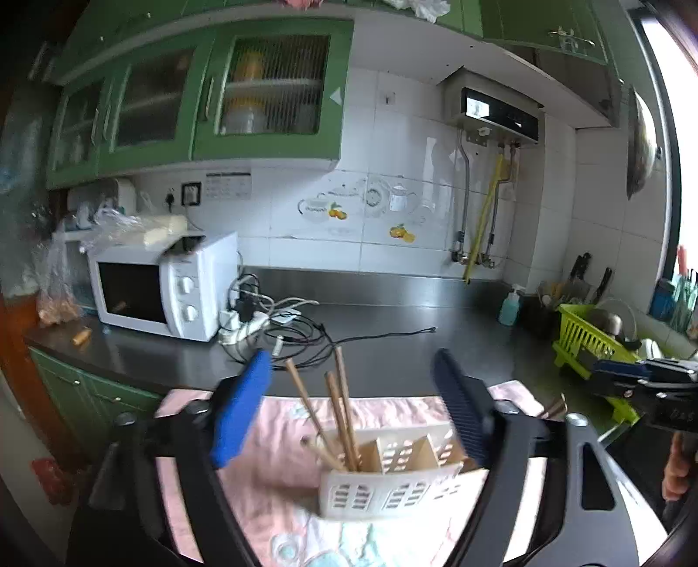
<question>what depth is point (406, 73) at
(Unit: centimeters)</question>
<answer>Its depth is about 74.1 cm.</answer>
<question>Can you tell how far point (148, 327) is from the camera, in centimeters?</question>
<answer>Depth: 59.1 cm.</answer>
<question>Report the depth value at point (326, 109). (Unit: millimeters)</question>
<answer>Looks like 523 mm.</answer>
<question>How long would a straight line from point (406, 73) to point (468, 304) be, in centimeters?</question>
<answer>Best guess: 96.1 cm.</answer>
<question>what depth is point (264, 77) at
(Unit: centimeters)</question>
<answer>Around 52.0 cm.</answer>
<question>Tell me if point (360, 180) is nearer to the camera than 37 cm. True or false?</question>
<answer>False</answer>
